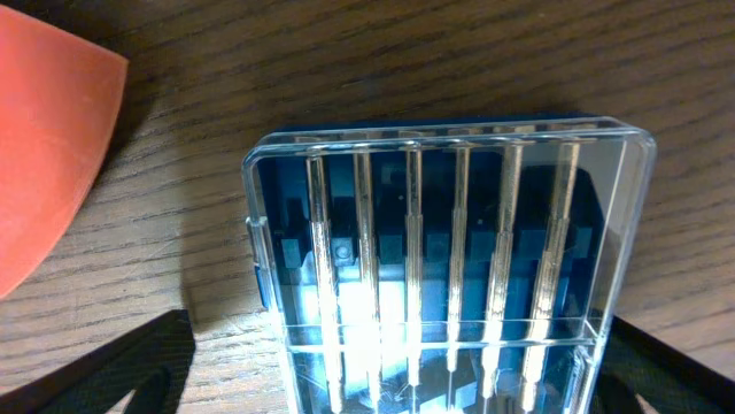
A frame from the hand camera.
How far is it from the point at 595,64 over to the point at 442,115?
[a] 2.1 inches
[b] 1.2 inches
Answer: b
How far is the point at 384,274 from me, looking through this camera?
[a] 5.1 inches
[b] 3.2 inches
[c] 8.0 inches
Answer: b
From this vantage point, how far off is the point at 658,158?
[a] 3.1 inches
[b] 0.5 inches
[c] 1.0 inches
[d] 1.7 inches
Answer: a
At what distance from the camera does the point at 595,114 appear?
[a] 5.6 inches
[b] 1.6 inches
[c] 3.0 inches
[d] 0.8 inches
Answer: c
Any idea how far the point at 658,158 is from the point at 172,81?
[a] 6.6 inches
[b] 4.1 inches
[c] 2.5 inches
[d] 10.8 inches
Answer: b
